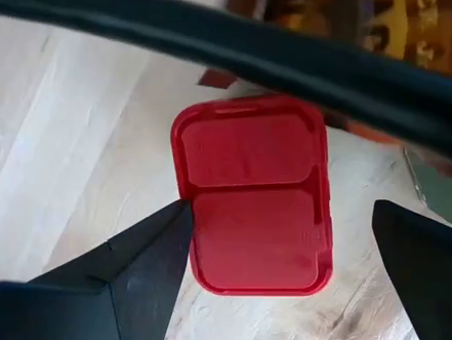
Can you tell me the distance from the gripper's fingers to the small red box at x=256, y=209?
0.9 cm
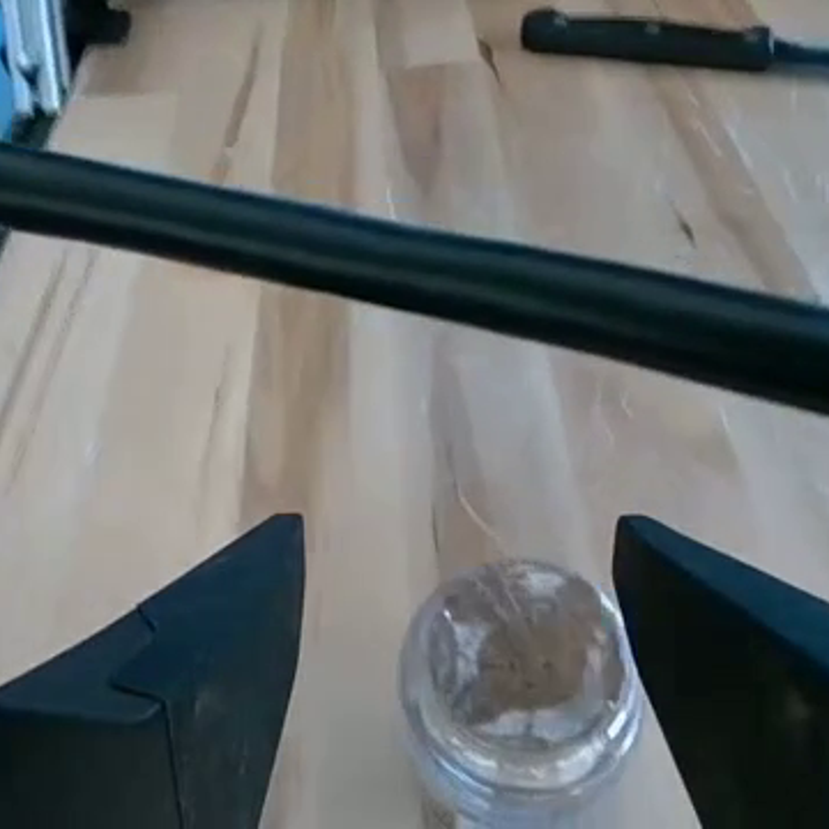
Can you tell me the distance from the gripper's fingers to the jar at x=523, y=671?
2.1 cm
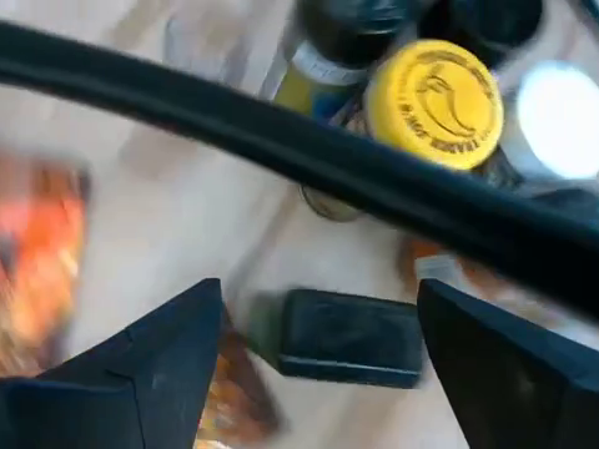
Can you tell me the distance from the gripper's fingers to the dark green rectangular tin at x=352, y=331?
4.4 cm
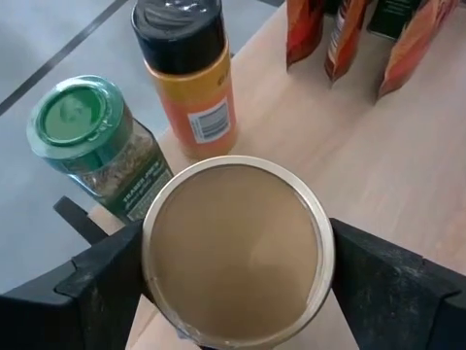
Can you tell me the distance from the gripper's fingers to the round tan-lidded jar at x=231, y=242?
1.0 cm
